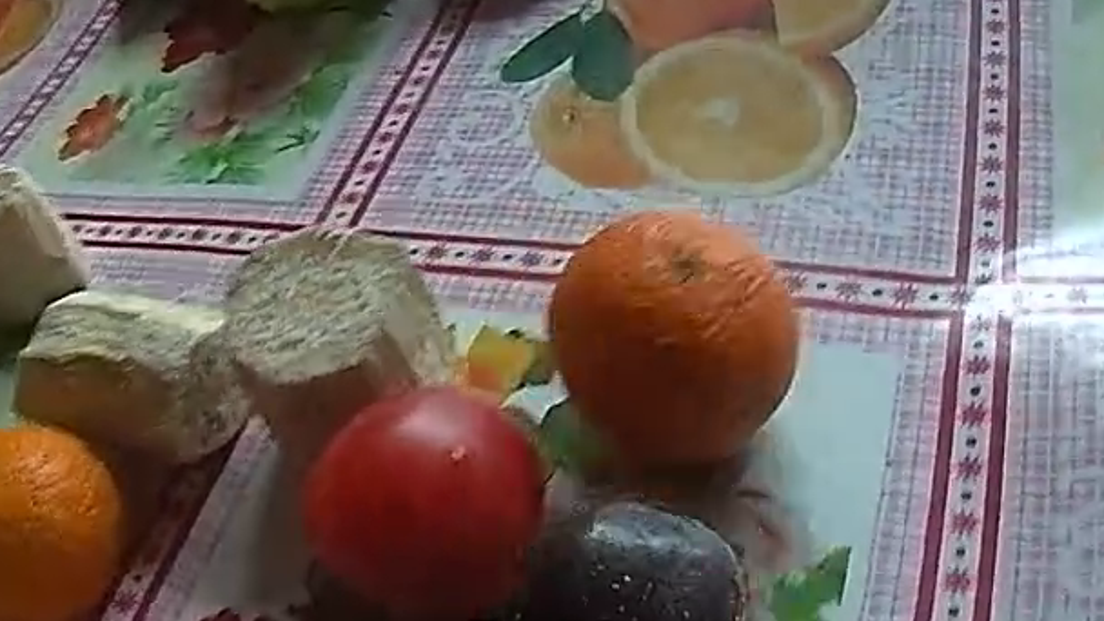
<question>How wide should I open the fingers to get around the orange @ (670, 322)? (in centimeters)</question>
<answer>approx. 3.6 cm</answer>
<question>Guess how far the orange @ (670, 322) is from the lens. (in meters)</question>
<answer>approx. 0.150 m</answer>
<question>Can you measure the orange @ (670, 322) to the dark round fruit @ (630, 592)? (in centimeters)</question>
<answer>approx. 4.6 cm</answer>
